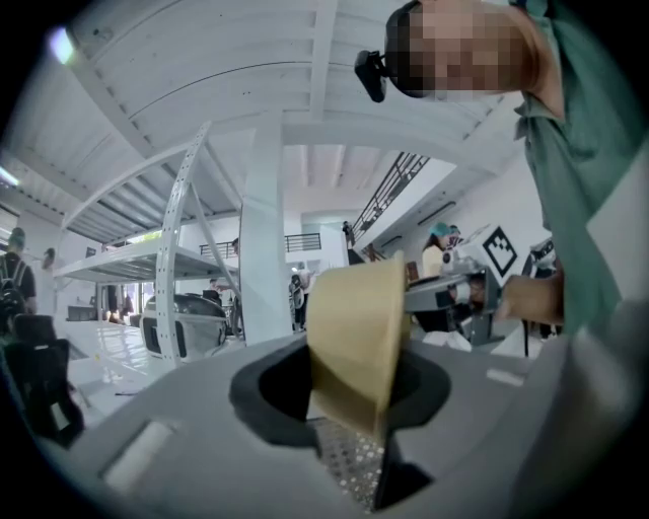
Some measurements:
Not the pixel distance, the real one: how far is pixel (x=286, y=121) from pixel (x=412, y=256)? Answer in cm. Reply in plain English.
The real-world distance between pixel (x=286, y=121) and pixel (x=412, y=256) is approximately 461 cm.
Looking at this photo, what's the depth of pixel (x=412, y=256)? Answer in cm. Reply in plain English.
In this image, the depth of pixel (x=412, y=256) is roughly 442 cm.
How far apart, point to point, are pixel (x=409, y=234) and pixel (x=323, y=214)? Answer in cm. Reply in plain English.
From pixel (x=409, y=234) to pixel (x=323, y=214) it is 349 cm.
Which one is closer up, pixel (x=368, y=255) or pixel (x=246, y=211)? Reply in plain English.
Depth-wise, of pixel (x=368, y=255) and pixel (x=246, y=211), the nearer is pixel (x=246, y=211).
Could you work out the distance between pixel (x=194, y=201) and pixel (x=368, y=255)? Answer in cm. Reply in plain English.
Going straight from pixel (x=194, y=201) to pixel (x=368, y=255) covers 524 cm.
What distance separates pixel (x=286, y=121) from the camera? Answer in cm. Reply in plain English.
Seen from the camera, pixel (x=286, y=121) lies at a depth of 106 cm.
